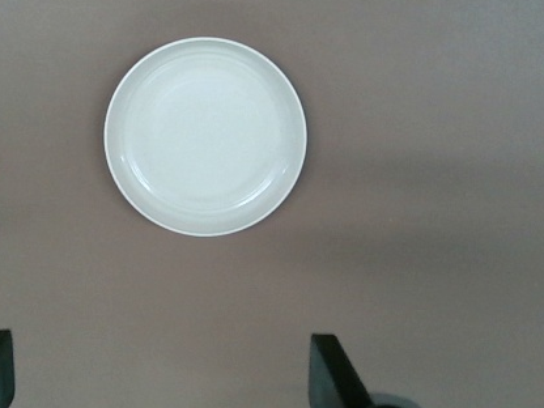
Is the beige plate @ (207, 135) right of the gripper or left of it? Tell me briefly. Answer: Right!
How far is the beige plate @ (207, 135) displaced vertically from the end effector's aim, in the end effector frame? Tell me briefly. Answer: Roughly 4.4 cm up.
How much does the wrist need to advance for the fingertips to be even with the beige plate @ (207, 135)? Tell me briefly. Answer: 35.9 cm in the pointing direction.
